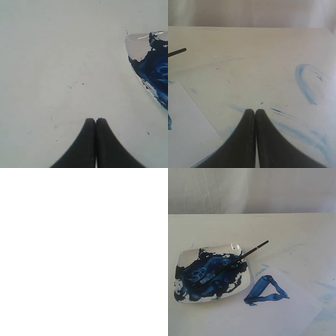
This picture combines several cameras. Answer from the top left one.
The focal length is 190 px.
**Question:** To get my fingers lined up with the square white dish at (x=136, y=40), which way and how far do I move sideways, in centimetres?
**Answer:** right by 9.5

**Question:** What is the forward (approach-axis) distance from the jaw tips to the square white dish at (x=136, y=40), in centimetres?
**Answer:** 32.0

